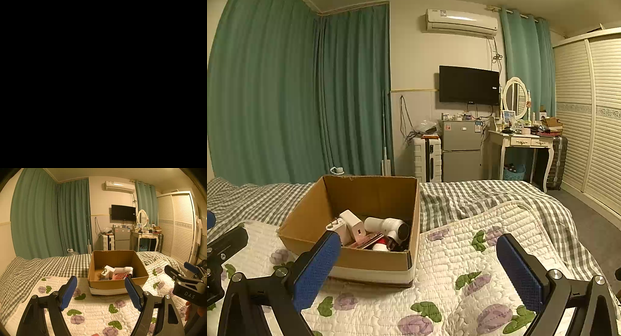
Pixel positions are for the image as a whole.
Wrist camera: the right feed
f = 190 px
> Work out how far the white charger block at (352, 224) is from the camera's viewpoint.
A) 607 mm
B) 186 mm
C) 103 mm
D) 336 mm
D) 336 mm
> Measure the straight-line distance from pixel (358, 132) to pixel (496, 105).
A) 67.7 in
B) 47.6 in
A) 67.7 in
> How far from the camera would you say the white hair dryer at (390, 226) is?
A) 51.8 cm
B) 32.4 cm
B) 32.4 cm
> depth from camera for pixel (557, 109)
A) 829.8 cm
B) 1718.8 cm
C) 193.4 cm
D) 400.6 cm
C) 193.4 cm
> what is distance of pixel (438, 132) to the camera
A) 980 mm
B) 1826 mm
B) 1826 mm
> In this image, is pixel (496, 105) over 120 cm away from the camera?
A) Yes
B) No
A) Yes
